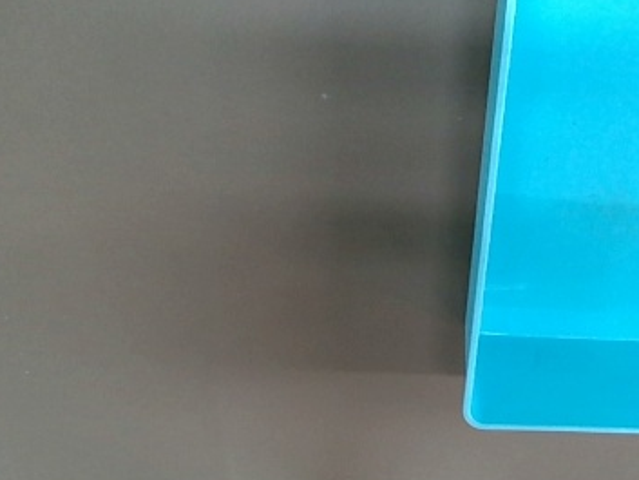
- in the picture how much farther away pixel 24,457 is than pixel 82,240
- Roughly 3.6 inches.
